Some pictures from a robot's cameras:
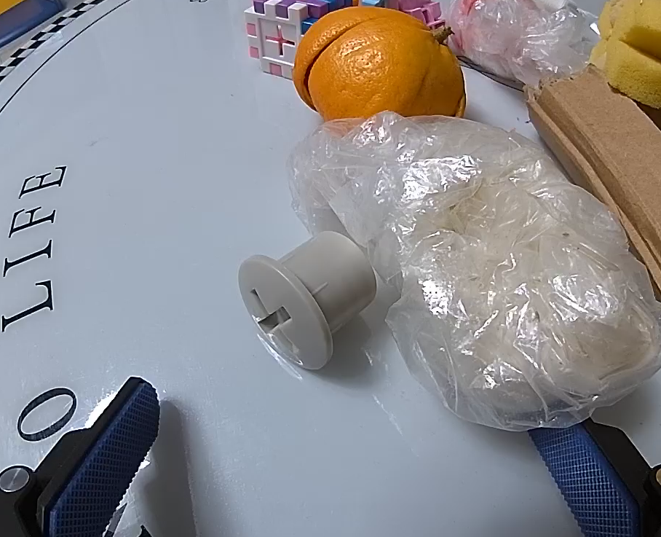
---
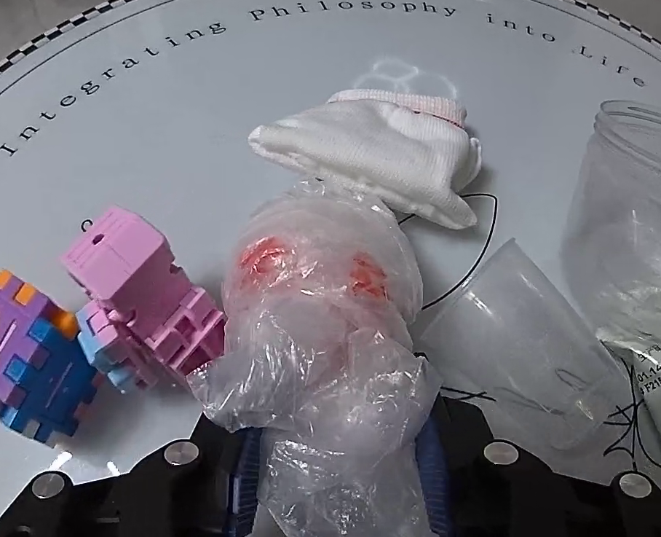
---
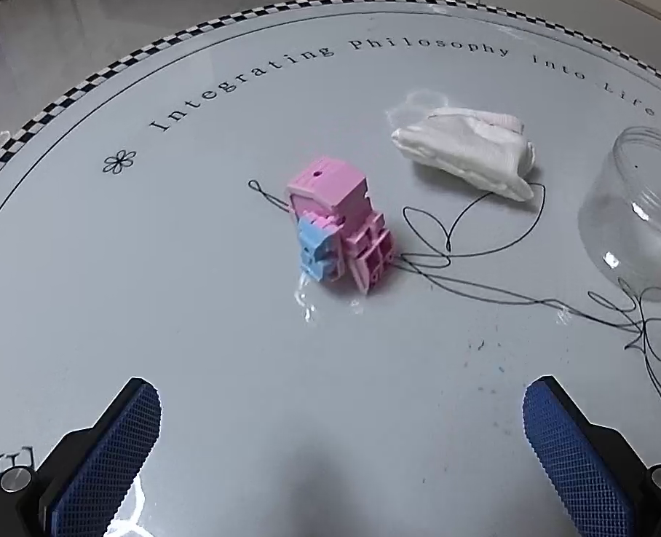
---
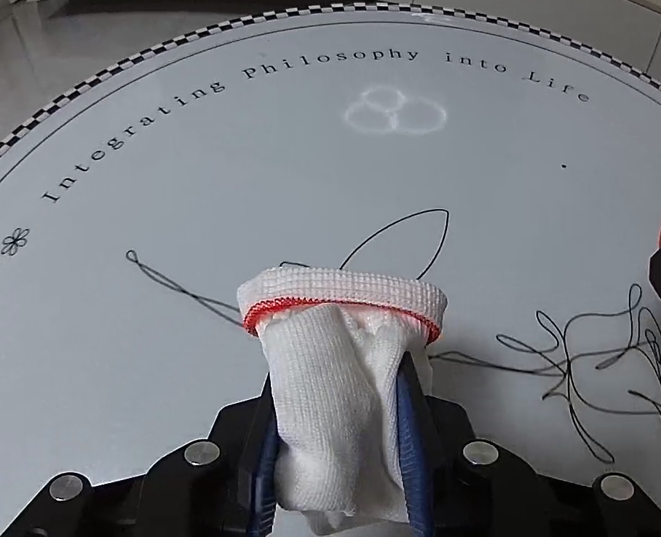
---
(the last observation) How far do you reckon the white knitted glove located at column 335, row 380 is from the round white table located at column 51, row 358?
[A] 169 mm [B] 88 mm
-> [A] 169 mm
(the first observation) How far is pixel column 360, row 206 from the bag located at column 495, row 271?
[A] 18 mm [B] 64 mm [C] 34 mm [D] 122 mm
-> [C] 34 mm
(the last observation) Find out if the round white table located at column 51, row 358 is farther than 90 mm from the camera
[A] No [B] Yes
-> [B] Yes
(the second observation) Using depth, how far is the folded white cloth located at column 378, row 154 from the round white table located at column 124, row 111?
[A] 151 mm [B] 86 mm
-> [A] 151 mm
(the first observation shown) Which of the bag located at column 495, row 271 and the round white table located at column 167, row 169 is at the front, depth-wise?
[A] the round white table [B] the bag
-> [B] the bag
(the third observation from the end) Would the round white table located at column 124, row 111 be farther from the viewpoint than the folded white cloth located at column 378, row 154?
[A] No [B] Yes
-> [B] Yes
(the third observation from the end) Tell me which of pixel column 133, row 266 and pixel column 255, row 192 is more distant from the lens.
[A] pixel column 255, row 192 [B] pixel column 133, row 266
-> [A] pixel column 255, row 192
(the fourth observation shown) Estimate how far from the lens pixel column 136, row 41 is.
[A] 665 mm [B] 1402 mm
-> [B] 1402 mm
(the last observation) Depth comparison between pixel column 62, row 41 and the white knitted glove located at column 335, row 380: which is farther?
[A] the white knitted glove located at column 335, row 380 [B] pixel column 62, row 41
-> [B] pixel column 62, row 41
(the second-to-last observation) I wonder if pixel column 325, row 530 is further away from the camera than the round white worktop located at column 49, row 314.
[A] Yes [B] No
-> [B] No
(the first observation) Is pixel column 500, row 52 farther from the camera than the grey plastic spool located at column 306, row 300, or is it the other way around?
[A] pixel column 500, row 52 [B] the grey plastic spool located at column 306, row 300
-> [A] pixel column 500, row 52
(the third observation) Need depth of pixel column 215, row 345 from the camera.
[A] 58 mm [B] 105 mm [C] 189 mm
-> [C] 189 mm
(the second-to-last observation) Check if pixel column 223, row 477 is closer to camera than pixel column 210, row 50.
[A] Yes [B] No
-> [A] Yes
